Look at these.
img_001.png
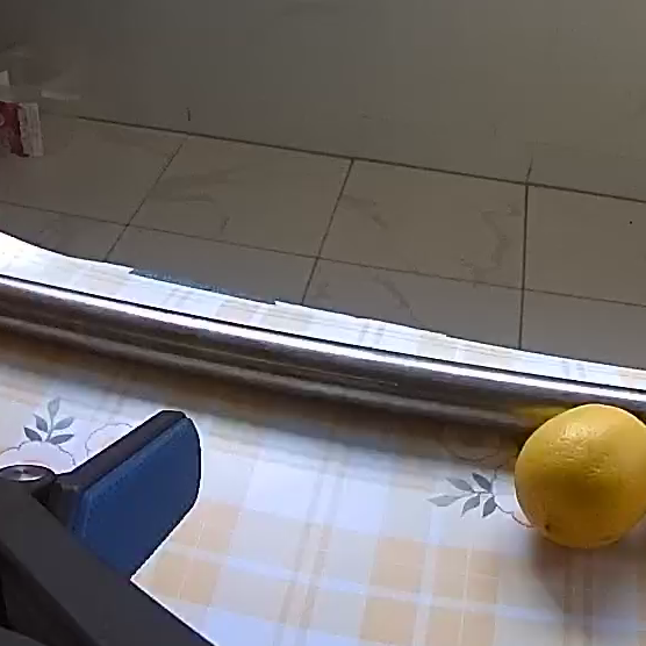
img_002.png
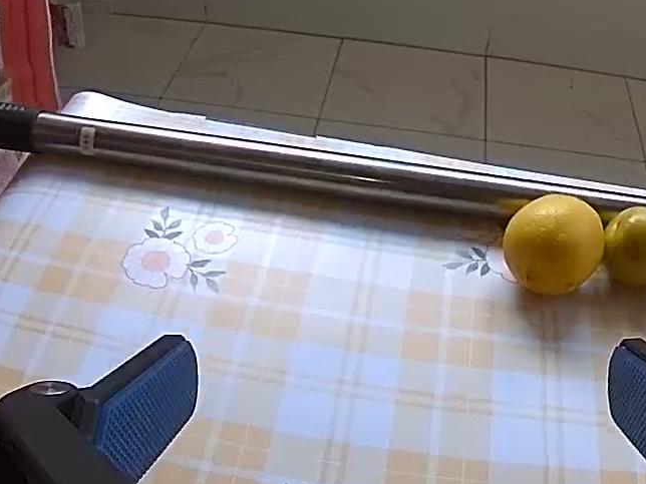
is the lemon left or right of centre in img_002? right
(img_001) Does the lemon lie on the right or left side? right
